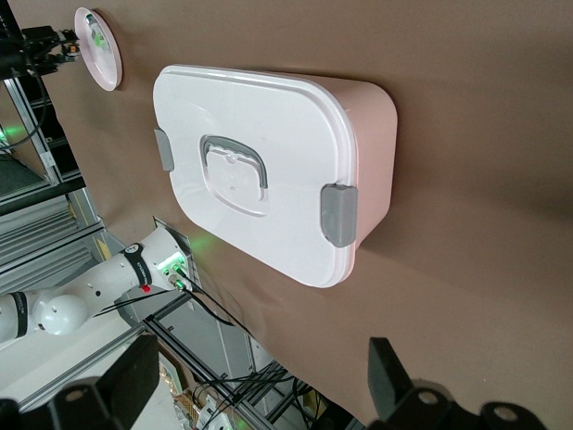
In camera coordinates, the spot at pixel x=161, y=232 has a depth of 109.1 cm.
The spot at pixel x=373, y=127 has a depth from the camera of 37.0 cm.
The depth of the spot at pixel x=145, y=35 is 72.5 cm.
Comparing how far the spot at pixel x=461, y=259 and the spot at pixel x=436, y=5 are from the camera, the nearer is the spot at pixel x=436, y=5.
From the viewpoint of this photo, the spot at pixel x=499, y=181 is 38.1 cm away.
